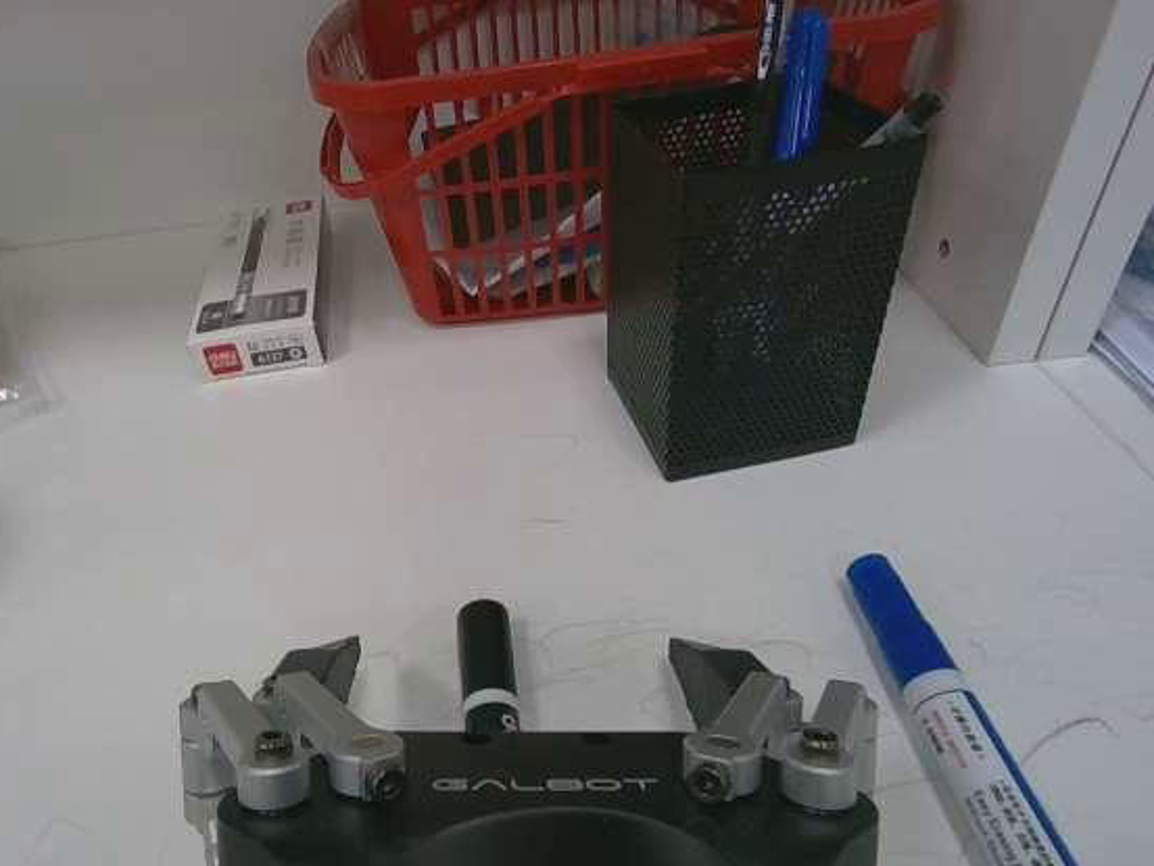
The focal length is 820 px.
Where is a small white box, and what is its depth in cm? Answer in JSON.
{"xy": [259, 284], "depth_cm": 39.3}
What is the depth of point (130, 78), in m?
0.459
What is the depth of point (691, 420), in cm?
27.7
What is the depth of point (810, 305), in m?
0.254
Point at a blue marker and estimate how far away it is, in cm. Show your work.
Location: (988, 760)
Opposite edges: (937, 799), (1011, 755)
Apparent size = √((1011 − 937)² + (799 − 755)²) = 86 px
True size ≈ 2.0 cm
Distance from the camera = focal length × true size ÷ apparent size = 820 × 2.0 ÷ 86 = 19.1 cm
